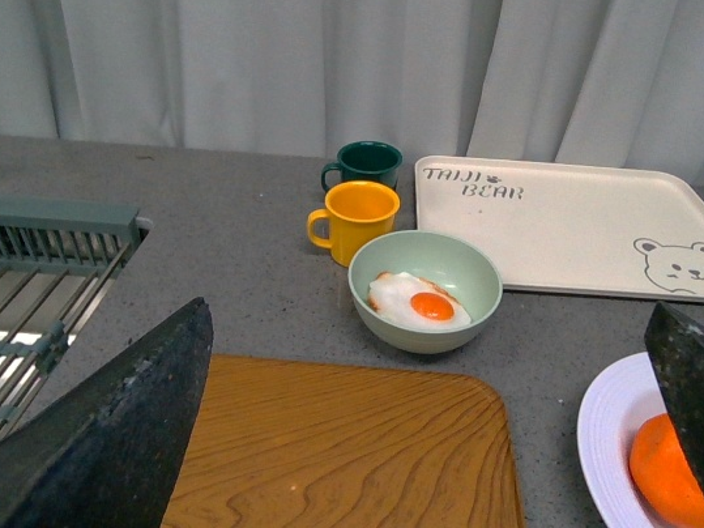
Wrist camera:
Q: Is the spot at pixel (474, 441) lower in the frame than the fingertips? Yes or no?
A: Yes.
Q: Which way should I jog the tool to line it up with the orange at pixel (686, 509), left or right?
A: Relative to the end effector, the orange at pixel (686, 509) falls on the right.
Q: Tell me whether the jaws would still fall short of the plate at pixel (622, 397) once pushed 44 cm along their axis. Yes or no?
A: No.
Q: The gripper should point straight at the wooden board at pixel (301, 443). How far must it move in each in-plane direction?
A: Before approaching the wooden board at pixel (301, 443), the arm must first move 6.2 cm left and 24.5 cm down.
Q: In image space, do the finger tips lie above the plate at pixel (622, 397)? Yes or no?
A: Yes.
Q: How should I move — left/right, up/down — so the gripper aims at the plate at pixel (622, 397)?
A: Before approaching the plate at pixel (622, 397), the arm must first move 17.3 cm right and 23.9 cm down.
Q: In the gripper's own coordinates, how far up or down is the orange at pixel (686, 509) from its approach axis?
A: Looking through the wrist camera, the vertical separation between the gripper's forward line and the orange at pixel (686, 509) is 23.3 cm down.
